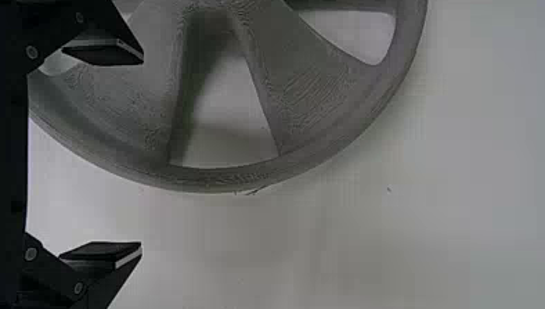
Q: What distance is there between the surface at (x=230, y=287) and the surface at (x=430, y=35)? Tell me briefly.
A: Around 10.1 inches.
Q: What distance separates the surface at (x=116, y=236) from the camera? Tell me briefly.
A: Roughly 8.7 inches.
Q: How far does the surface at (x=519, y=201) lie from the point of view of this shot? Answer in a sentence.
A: It's roughly 9.2 inches from the lens.
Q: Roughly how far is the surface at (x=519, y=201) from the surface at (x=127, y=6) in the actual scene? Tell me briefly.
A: Close to 13.5 inches.
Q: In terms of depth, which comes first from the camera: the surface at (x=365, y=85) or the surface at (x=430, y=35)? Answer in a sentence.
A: The surface at (x=365, y=85) is in front.
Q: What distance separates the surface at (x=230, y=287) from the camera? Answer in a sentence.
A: The surface at (x=230, y=287) sits about 8.7 inches away.
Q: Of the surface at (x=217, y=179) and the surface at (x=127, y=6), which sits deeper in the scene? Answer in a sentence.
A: It's the surface at (x=127, y=6).
